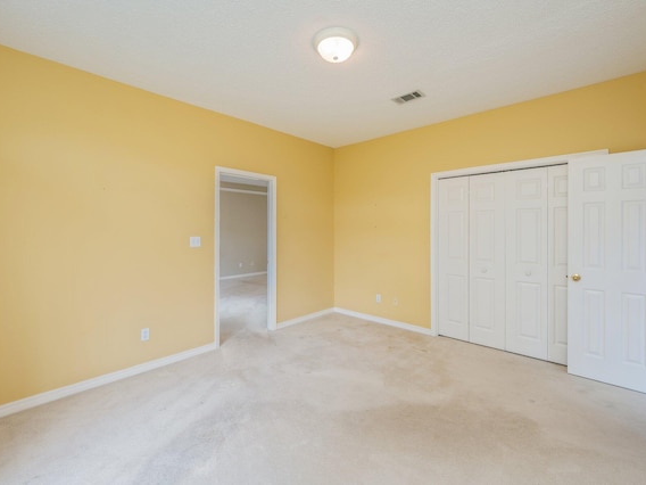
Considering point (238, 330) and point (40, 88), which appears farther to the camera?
point (238, 330)

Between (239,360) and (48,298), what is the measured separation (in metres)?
1.82

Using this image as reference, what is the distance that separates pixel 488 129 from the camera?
359cm

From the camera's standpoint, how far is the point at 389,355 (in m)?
3.43

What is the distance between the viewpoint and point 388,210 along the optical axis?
4.57 meters

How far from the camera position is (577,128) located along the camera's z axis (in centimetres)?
304

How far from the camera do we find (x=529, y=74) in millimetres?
2765

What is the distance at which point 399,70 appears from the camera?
2.68 meters

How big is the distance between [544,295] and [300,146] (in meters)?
3.75

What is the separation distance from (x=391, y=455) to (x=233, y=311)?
3.99m

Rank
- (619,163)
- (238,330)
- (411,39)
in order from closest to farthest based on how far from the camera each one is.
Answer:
(411,39) → (619,163) → (238,330)

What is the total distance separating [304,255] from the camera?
4.77 m

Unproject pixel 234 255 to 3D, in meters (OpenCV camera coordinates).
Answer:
(-2.67, 0.40, 8.97)

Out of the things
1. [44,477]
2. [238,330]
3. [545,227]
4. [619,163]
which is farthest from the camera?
[238,330]

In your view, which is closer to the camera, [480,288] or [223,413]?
[223,413]

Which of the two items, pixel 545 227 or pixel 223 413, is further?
pixel 545 227

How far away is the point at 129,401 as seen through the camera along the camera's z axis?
2504 millimetres

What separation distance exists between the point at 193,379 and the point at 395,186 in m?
3.57

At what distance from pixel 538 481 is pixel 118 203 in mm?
3849

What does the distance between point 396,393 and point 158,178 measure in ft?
10.4

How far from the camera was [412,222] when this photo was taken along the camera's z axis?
4.29m

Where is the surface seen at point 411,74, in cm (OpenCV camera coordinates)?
(82, -156, 277)

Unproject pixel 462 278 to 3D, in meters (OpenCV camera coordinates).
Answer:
(1.80, 0.47, 3.87)
